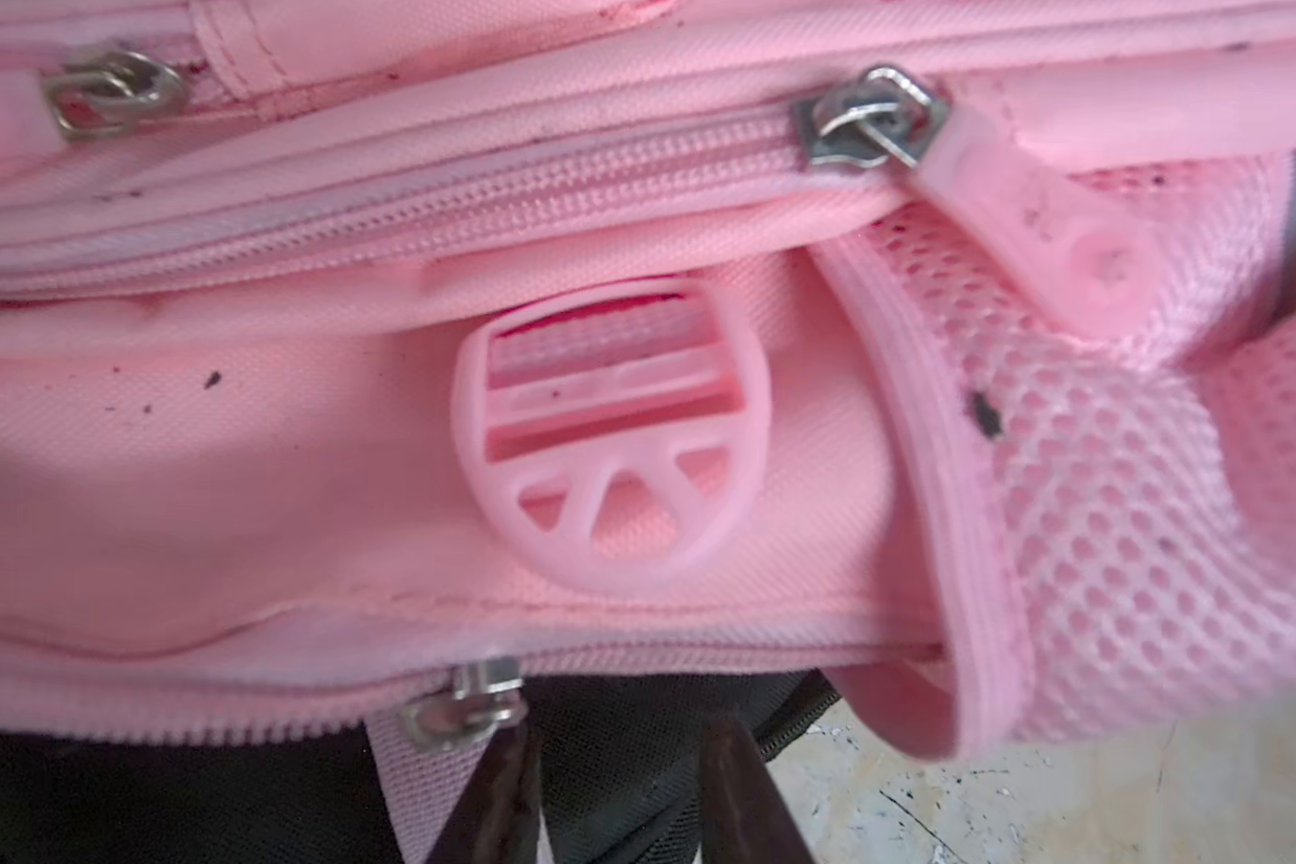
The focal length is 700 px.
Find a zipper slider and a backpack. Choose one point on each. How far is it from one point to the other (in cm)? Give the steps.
Zipper slider: at (109, 93), depth ≈ 8.9 cm
Backpack: at (375, 242), depth ≈ 8.9 cm
Difference across the image ≈ 3.8 cm
Depth difference = 8.9 − 8.9 = 0.0 cm
Straight-line distance = √(difference across the image² + depth difference²) = √(3.8² + 0.0²) = 3.8 cm
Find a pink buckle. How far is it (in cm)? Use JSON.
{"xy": [647, 347], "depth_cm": 8.5}
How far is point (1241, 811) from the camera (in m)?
0.301
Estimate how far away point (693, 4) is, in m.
0.089
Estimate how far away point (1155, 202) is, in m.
0.080
